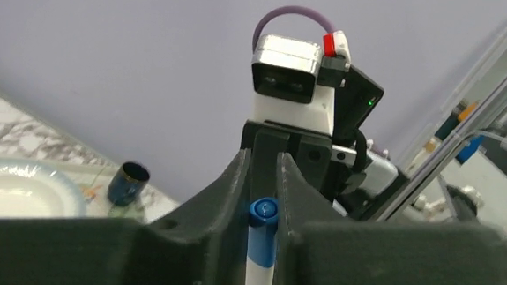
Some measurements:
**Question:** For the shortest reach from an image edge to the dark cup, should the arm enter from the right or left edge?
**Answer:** left

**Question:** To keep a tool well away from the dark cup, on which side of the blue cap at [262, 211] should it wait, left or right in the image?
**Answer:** right

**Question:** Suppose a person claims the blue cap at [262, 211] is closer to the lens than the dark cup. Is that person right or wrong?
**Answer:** right

